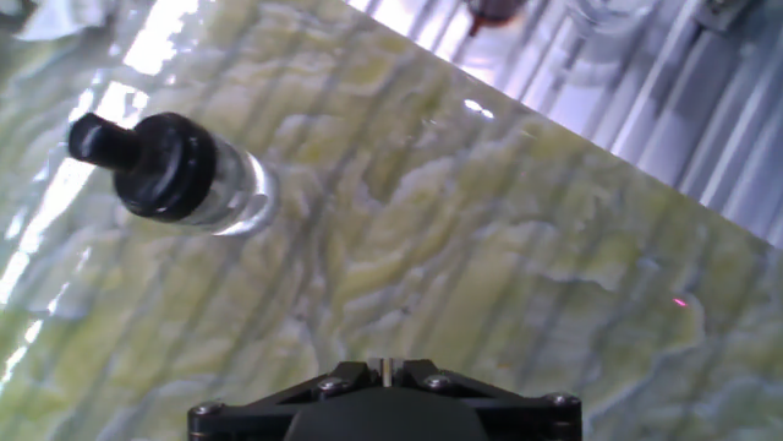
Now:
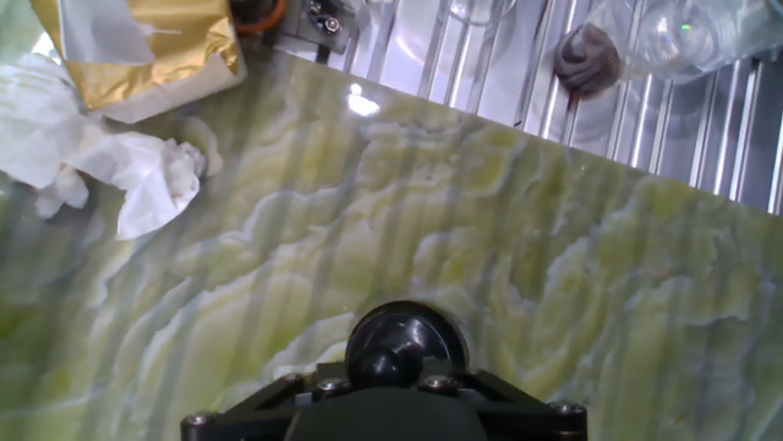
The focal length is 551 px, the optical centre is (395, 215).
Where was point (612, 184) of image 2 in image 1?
[493, 114]
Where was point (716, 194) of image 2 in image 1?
[613, 153]
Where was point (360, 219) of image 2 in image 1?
[236, 85]
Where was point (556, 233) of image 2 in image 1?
[421, 146]
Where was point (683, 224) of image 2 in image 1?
[563, 173]
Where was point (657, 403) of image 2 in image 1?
[481, 338]
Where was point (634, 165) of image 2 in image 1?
[524, 102]
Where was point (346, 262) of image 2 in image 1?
[213, 119]
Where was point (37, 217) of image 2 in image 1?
out of view
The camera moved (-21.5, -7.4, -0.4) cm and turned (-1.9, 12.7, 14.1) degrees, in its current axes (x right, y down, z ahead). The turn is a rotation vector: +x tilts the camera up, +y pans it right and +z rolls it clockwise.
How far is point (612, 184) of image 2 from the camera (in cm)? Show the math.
In image 1: (493, 114)
Lens distortion: small
Corrected for the turn = (493, 114) rotated by (1.9, -12.7, -14.1) degrees = (342, 90)
Parallax in x = 342 - 612 = -270 px
Pixels from centre = 342 - 395 = -53 px
Depth = (focal length · move right - pixels from centre · move ahead) / parallax = (551 · (-21.5) - (-53) · (-0.4)) / (-270) = (-11846.5 - 21.2) / (-270) = -11867.7 / (-270) = 44.0 cm
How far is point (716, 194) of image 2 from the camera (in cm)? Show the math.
In image 1: (613, 153)
Lens distortion: small
Corrected for the turn = (613, 153) rotated by (1.9, -12.7, -14.1) degrees = (461, 104)
Parallax in x = 461 - 716 = -255 px
Pixels from centre = 461 - 395 = 66 px
Depth = (focal length · move right - pixels from centre · move ahead) / parallax = (551 · (-21.5) - 66 · (-0.4)) / (-255) = (-11846.5 - (-26.4)) / (-255) = -11820.1 / (-255) = 46.4 cm
